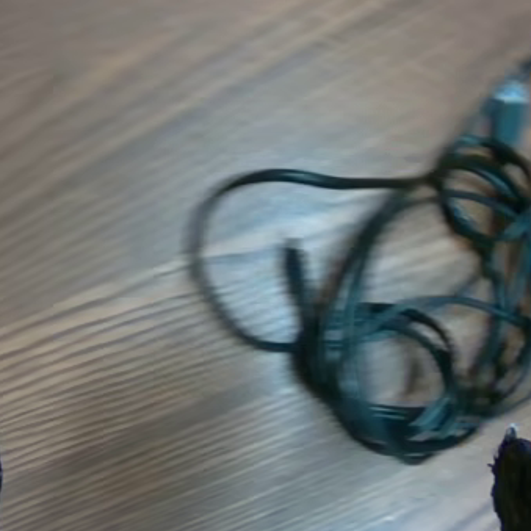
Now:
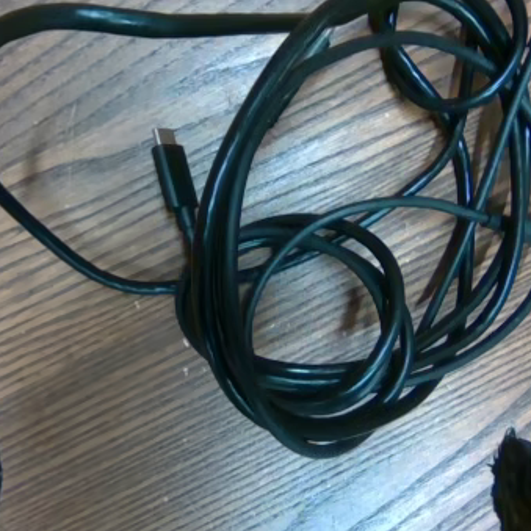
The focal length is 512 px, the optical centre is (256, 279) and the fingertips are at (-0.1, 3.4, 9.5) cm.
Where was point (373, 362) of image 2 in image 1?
[437, 408]
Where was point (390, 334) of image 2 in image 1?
[448, 385]
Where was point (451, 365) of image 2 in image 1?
[493, 418]
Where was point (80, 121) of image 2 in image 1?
[232, 229]
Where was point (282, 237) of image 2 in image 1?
[369, 318]
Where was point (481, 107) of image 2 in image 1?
[510, 243]
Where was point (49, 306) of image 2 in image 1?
[193, 354]
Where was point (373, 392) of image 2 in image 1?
[436, 429]
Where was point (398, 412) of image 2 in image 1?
[451, 445]
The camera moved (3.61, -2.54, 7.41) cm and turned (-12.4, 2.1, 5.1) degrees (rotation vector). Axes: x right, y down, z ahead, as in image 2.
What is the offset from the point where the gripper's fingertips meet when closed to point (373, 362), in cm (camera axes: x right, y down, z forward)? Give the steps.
Same point in image 1: (437, 408)
Lens distortion: small
With the camera's turn undone = (437, 408) rotated by (12.4, -2.1, -5.1) degrees = (417, 279)
Parallax in y = 279 − 362 = -83 px
Pixels from centre = 279 − 279 = 0 px
Depth = (focal length × move down − pixels from centre × move ahead) / parallax = (512 × (-2.54) − 0 × 7.41) / (-83) = (-1300.48 − 0) / (-83) = -1300.48 / (-83) = 15.7 cm
Right of the camera = (x − centre x) × depth / focal length = (373 − 256) × 15.7 / 512 = 3.6 cm
Down from the camera = (y − centre y) × depth / focal length = (362 − 279) × 15.7 / 512 = 2.5 cm
Offset = (right, down, depth) − fingertips = (3.6, 2.5, 15.7) − (-0.1, 3.4, 9.5) = (3.7, -0.9, 6.2) cm
If I closed now, would that point be between the fingertips? no
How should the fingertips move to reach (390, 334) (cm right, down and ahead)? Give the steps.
Same point in image 1: (448, 385)
Lens distortion: small
With the camera's turn undone = (448, 385) rotated by (12.4, -2.1, -5.1) degrees = (427, 256)
Parallax in y = 256 − 334 = -78 px
Pixels from centre = 256 − 279 = -23 px
Depth = (focal length × move down − pixels from centre × move ahead) / parallax = (512 × (-2.54) − (-23) × 7.41) / (-78) = (-1300.48 − (-170.43)) / (-78) = -1130.05 / (-78) = 14.5 cm
Right of the camera = (x − centre x) × depth / focal length = (390 − 256) × 14.5 / 512 = 3.8 cm
Down from the camera = (y − centre y) × depth / focal length = (334 − 279) × 14.5 / 512 = 1.6 cm
Offset = (right, down, depth) − fingertips = (3.8, 1.6, 14.5) − (-0.1, 3.4, 9.5) = (3.9, -1.8, 5.0) cm
If I closed now, would that point be between the fingertips? no
